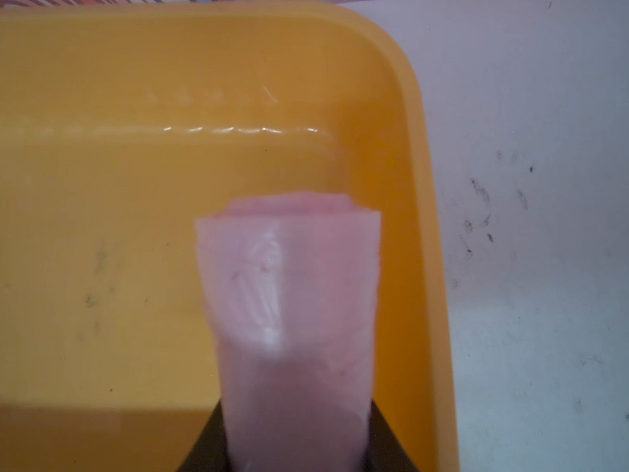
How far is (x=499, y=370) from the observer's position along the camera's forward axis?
16.7 cm

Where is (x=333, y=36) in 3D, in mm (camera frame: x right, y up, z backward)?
(9, 92, -131)

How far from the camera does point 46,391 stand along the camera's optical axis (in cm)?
14.8

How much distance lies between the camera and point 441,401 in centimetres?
9.7

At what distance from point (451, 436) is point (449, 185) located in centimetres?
14.0

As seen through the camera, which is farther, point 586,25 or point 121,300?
point 586,25

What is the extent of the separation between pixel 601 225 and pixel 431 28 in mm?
174

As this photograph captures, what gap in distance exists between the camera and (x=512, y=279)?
178 millimetres

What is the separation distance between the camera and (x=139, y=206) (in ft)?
0.562

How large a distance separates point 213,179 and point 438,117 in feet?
0.541

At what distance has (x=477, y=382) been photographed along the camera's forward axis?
165mm

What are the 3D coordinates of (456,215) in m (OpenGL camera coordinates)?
(0.093, 0.013, -0.184)

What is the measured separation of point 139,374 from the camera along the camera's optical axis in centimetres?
15.3

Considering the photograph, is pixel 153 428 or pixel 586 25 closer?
pixel 153 428

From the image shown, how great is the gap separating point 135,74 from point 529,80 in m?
0.271

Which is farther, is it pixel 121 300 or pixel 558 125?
pixel 558 125

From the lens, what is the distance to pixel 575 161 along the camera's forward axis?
19.7 centimetres

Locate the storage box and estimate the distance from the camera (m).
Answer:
[429, 204], 0.112 m
